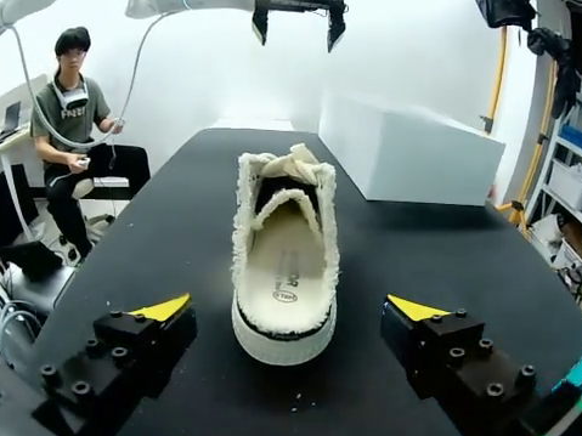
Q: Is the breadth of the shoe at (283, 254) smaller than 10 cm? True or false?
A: True.
